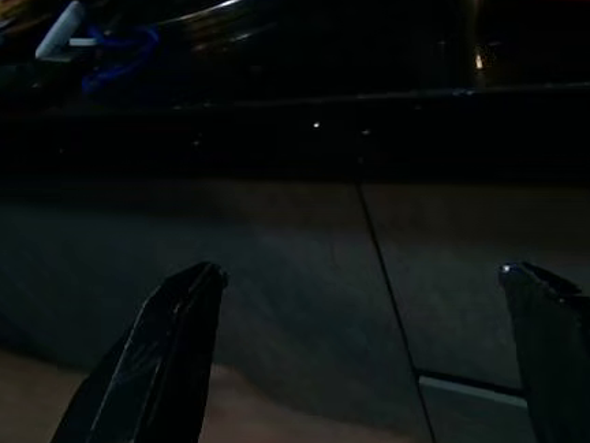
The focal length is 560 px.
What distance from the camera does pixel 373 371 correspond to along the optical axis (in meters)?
0.44

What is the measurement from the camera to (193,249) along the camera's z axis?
0.44 meters

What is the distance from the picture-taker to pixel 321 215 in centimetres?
34.6

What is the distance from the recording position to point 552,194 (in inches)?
10.05

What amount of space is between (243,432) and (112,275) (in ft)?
0.98

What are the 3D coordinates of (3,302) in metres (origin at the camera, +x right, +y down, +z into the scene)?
(-0.366, 0.102, 0.718)

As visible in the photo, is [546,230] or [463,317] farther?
[463,317]

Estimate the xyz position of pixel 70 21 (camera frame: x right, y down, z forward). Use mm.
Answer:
(-198, -177, 498)

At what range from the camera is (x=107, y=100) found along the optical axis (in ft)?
1.21

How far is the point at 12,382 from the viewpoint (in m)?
0.27

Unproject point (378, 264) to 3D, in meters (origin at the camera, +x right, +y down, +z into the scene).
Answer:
(0.053, 0.027, 0.350)

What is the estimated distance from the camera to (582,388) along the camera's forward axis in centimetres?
7.7

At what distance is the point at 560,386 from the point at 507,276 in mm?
28

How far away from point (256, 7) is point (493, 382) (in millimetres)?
318

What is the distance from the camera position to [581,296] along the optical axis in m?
0.09

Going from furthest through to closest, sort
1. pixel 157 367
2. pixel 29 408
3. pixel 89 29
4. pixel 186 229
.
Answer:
pixel 89 29 → pixel 186 229 → pixel 29 408 → pixel 157 367

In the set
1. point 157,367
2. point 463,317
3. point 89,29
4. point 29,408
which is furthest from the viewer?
point 89,29

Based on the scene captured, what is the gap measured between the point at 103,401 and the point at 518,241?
0.834ft

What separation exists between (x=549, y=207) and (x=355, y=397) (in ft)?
0.91

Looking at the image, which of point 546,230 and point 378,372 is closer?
point 546,230

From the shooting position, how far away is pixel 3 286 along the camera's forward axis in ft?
2.30

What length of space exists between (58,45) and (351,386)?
390 mm

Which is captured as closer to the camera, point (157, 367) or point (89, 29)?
point (157, 367)
